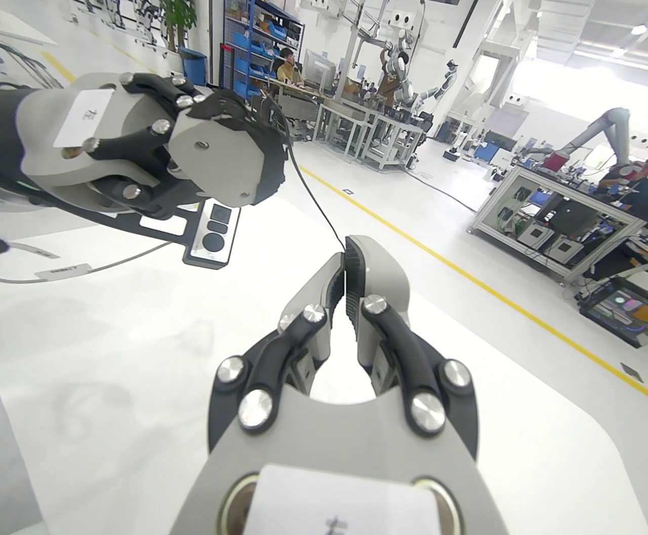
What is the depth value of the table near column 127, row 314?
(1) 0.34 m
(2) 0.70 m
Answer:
1
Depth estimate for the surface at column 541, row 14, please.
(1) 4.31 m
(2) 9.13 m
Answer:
1
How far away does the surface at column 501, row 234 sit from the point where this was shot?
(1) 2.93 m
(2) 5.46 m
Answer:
1
